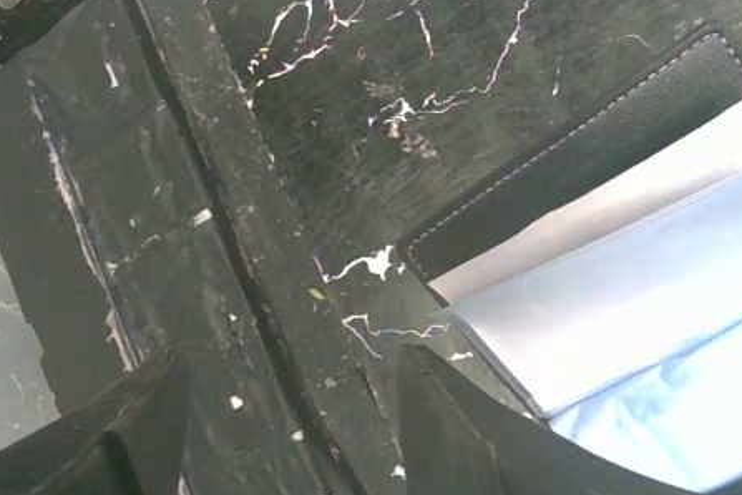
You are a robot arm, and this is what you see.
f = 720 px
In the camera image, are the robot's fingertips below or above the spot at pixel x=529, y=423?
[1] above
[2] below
1
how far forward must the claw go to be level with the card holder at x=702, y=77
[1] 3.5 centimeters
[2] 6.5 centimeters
2
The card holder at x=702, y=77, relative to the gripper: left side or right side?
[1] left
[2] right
2
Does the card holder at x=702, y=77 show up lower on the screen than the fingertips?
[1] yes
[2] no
2
